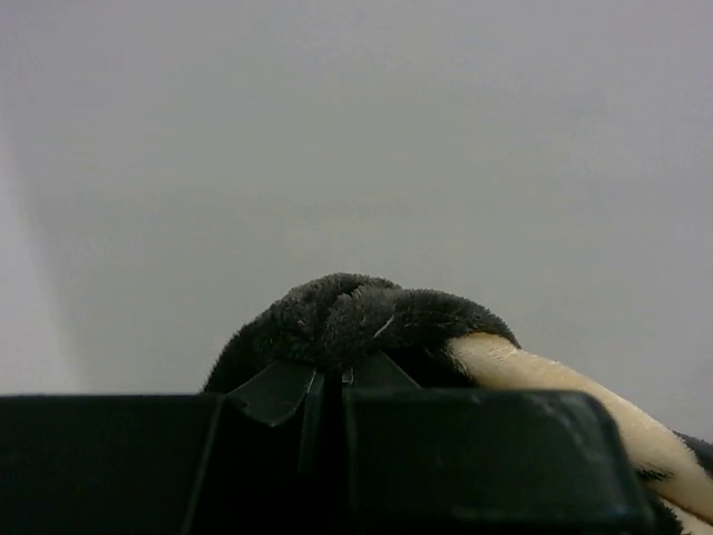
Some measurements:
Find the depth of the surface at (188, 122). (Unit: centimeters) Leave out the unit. 42.0
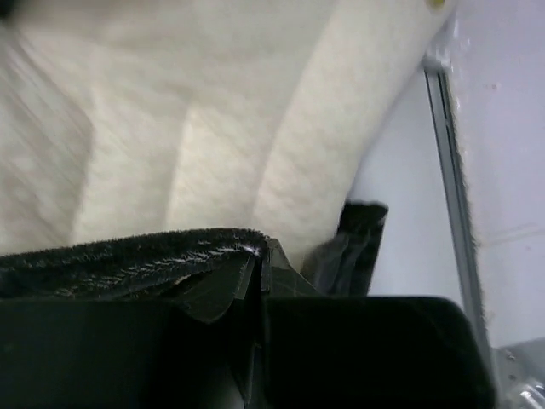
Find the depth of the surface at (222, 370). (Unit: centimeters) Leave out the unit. 6.7
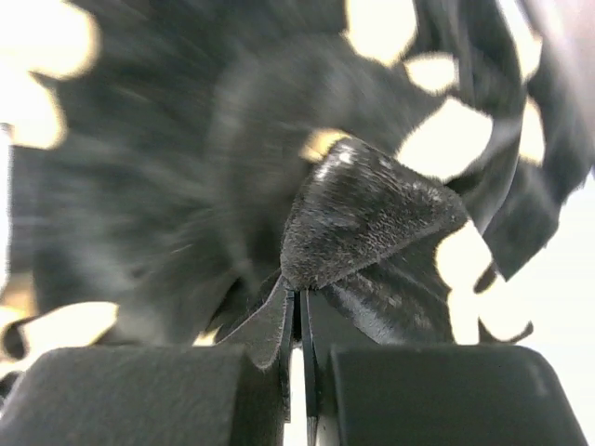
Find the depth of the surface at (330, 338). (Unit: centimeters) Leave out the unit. 8.2
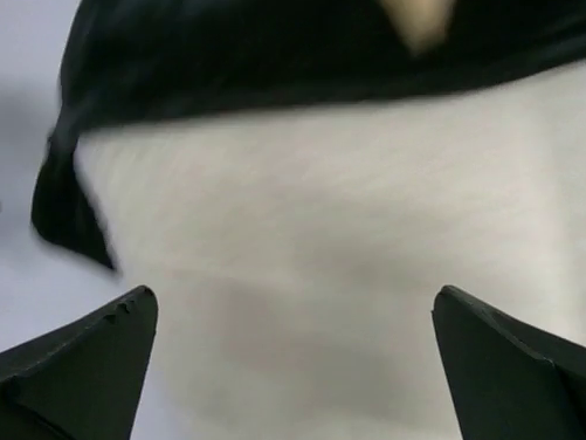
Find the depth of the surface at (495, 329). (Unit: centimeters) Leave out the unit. 10.1
